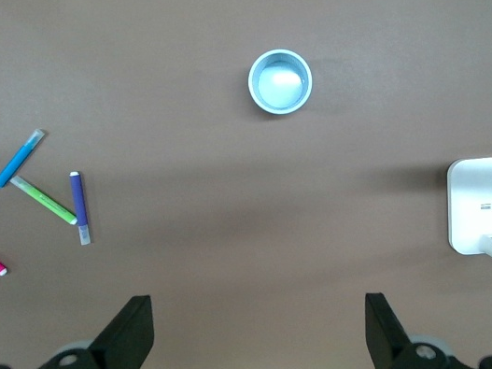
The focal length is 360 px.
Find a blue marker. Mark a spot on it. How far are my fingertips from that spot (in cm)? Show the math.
Where the fingertips would meet: pixel (259, 300), depth ≈ 16.4 cm
Blue marker: pixel (74, 177), depth ≈ 62.5 cm
Ahead = object depth - fingertip depth = 62.5 - 16.4 = 46.1 cm
Right of the fingertips ≈ -35.3 cm
Down from the fingertips ≈ -4.5 cm
Distance = sqrt(ahead^2 + right^2 + down^2) = sqrt(46.1^2 + (-35.3)^2 + (-4.5)^2) = 58.2 cm
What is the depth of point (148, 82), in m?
0.610
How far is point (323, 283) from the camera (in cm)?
65.8
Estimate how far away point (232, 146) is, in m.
0.623
